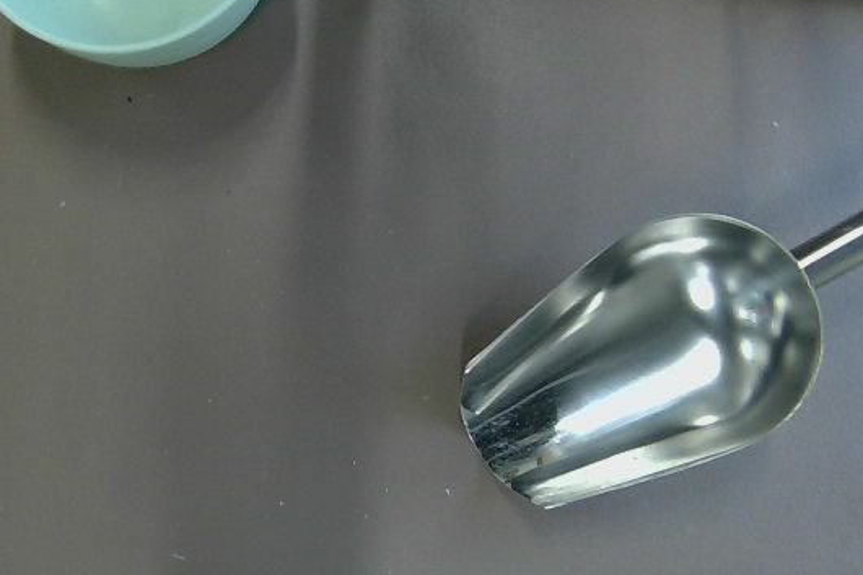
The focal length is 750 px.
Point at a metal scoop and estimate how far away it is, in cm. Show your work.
Location: (650, 357)
Edges: (666, 219), (742, 446)
Size in pixels = sqrt((742 - 666)**2 + (446 - 219)**2) = 239 px
Physical size ~ 9.8 cm
Depth = focal length * physical size / size in pixels = 750 * 9.8 / 239 = 30.8 cm
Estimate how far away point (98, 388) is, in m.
0.346
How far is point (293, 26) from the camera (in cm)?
35.6
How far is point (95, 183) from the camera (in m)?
0.353
